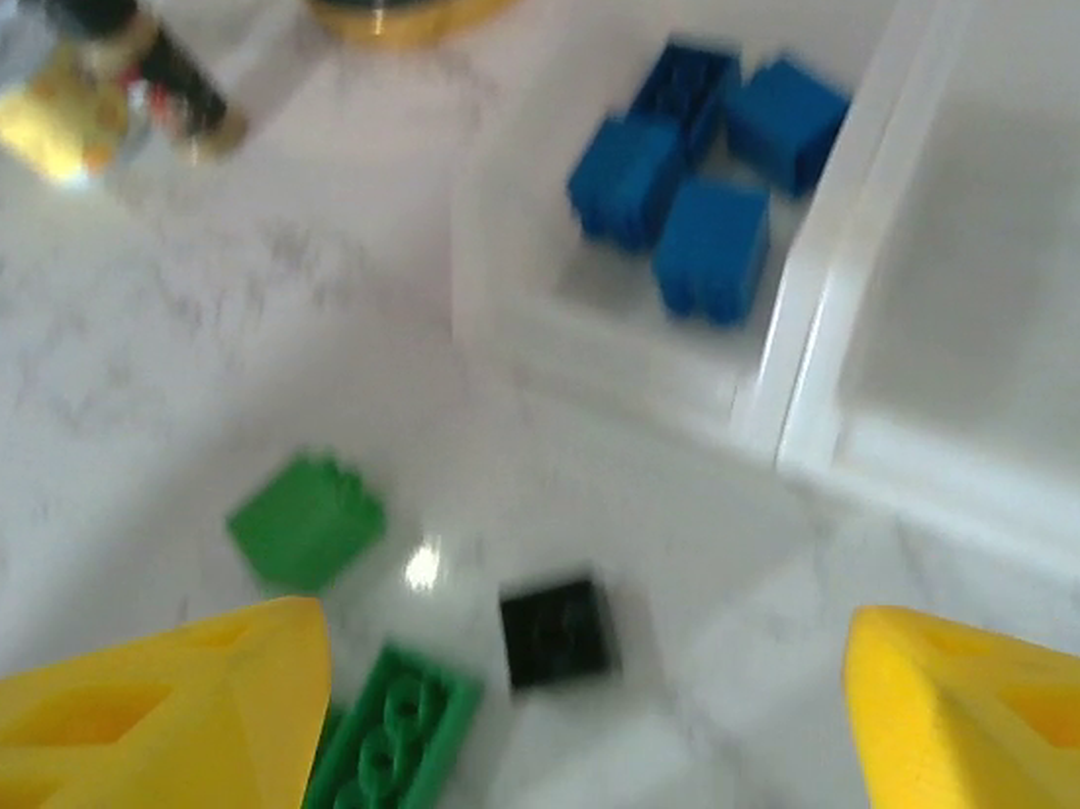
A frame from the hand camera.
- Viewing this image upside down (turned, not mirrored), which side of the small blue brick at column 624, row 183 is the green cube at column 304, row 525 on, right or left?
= right
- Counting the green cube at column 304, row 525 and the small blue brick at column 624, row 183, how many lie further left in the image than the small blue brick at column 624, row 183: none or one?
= one
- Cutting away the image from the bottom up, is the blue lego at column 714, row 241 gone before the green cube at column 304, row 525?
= no
